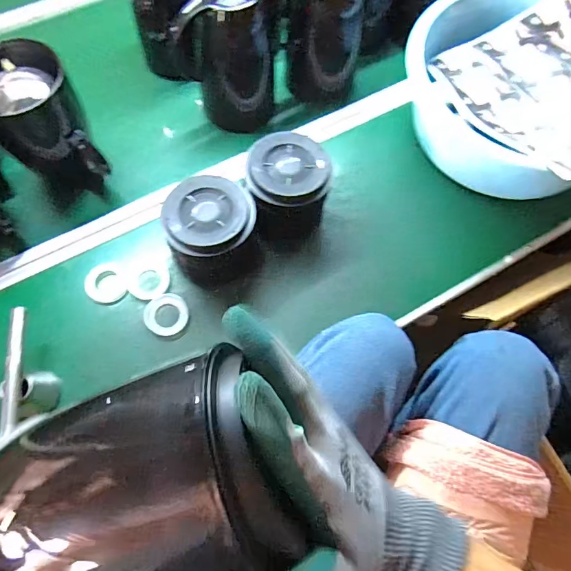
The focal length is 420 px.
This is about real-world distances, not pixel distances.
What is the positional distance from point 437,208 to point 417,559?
58.8 centimetres

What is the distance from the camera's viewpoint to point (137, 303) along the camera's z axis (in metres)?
0.60

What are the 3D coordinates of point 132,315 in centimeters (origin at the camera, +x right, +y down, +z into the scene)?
(-21.6, 4.2, 58.5)

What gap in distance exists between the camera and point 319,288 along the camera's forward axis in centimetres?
63.8

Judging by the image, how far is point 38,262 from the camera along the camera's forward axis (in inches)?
24.90

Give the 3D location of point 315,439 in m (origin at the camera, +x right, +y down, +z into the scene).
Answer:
(0.017, 0.088, 0.241)

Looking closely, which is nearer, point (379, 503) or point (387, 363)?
point (379, 503)

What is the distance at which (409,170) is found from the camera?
72.6 cm

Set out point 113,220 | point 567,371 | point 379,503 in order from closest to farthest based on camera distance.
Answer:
point 379,503 < point 567,371 < point 113,220

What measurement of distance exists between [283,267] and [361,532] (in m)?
0.44

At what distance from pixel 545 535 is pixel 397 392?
29.9cm

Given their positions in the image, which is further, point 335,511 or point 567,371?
point 567,371

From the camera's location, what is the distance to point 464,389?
1.479 feet

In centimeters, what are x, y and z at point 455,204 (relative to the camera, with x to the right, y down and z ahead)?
(28.3, -13.5, 71.8)

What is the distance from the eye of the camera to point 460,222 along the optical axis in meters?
0.72

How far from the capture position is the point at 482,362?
17.72 inches

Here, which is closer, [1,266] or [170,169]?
[1,266]

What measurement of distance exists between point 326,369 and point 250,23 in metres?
0.51

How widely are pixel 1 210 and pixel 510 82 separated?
79.9 centimetres

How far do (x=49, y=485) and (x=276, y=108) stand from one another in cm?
68.6

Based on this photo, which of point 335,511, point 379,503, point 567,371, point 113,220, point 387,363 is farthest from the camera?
point 113,220

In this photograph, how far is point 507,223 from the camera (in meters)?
0.69

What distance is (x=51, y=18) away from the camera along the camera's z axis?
0.85 meters
